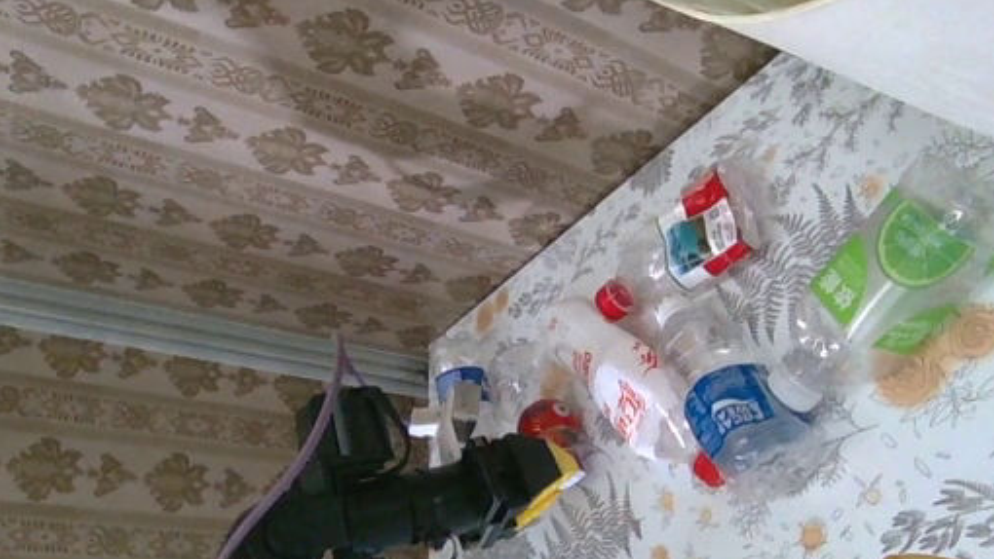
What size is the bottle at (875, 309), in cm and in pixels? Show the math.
Actual span ≈ 16.0 cm
Endpoints: (792, 406), (985, 185)
Apparent span = √((985 − 792)² + (406 − 185)²) = 293 px
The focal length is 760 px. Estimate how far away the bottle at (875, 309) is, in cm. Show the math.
Distance from the camera = focal length × actual span / apparent span = 760 × 16.0 / 293 = 41.5 cm
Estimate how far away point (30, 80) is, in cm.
59.2
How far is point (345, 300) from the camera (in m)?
0.93
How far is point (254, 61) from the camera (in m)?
0.59
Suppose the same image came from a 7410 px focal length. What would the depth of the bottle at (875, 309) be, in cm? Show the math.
Distance from the camera = focal length × actual span / apparent span = 7410 × 16.0 / 293 = 404.6 cm
